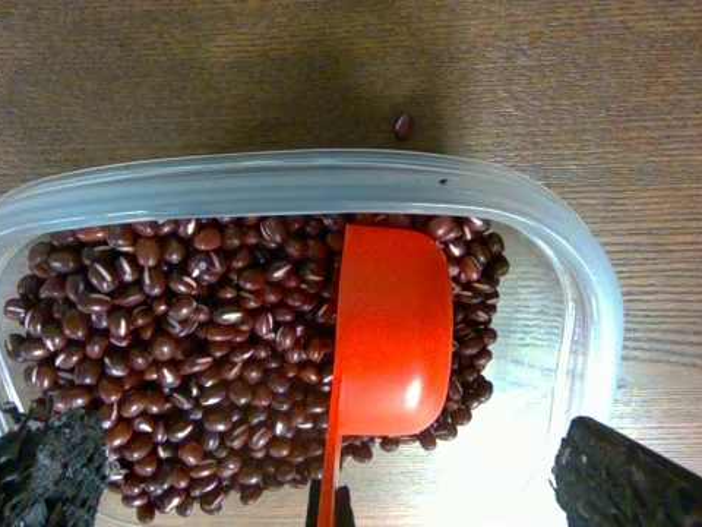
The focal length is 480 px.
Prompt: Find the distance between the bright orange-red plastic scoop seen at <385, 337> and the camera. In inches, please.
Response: approx. 4.5 in

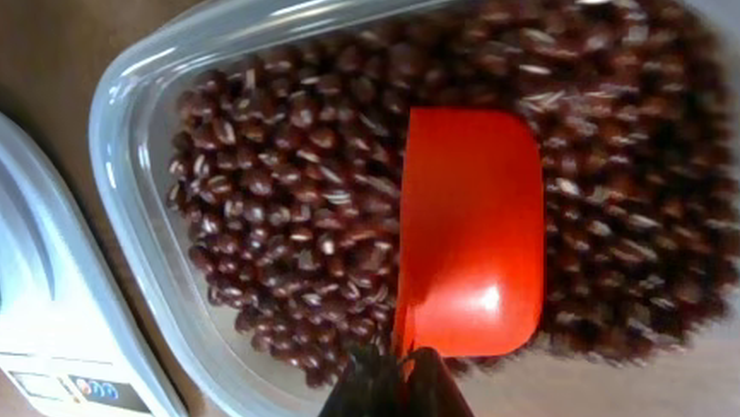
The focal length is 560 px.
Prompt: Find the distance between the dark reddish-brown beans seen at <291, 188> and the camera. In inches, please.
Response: approx. 5.6 in

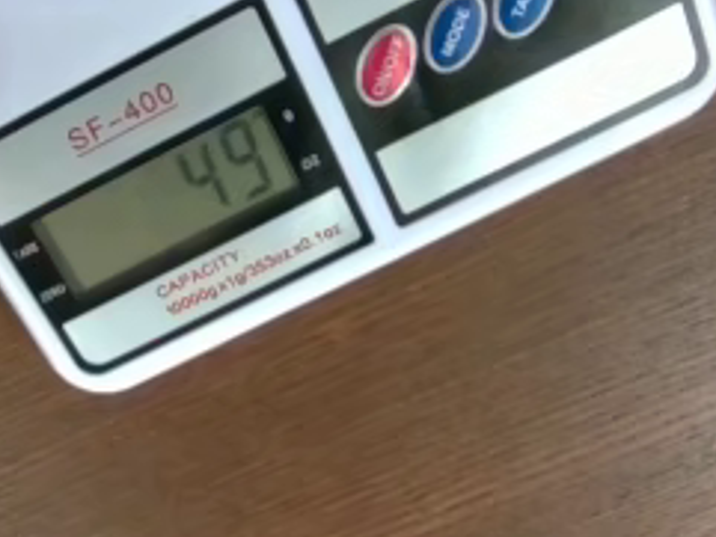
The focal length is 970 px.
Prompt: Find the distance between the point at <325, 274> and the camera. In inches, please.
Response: approx. 8.1 in

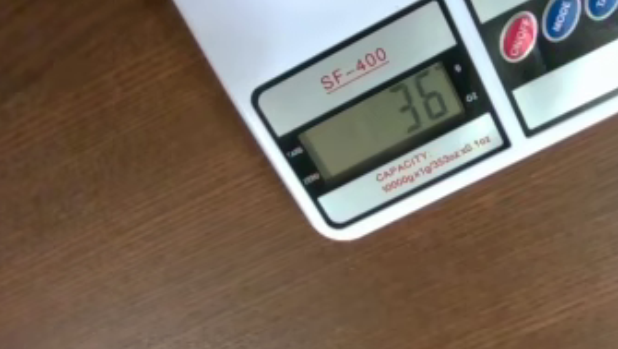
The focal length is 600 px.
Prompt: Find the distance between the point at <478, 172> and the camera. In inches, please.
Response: approx. 7.8 in

